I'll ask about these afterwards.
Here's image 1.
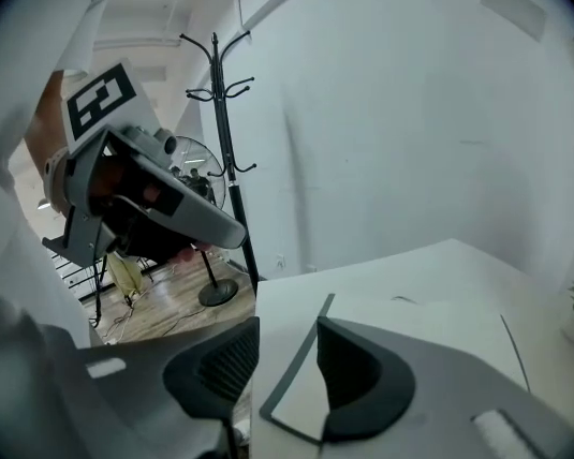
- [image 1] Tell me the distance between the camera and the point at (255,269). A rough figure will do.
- 0.81 m.
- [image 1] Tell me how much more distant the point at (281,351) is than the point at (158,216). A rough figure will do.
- 0.09 m.
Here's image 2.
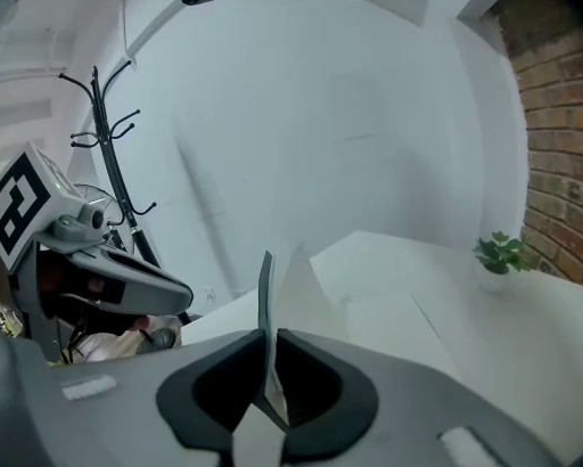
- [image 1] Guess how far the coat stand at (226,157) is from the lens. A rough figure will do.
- 0.64 m.
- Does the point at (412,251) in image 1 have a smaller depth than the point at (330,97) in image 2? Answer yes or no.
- Yes.
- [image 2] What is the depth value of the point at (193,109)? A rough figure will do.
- 0.65 m.
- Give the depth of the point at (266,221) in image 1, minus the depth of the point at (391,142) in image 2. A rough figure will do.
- 0.66 m.
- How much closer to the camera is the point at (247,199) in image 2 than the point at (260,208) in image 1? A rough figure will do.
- 0.45 m.
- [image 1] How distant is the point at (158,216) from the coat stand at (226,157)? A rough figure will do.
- 0.64 m.
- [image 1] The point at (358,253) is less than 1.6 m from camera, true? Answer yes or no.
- Yes.
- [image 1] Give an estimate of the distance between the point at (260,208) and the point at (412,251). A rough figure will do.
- 1.02 m.
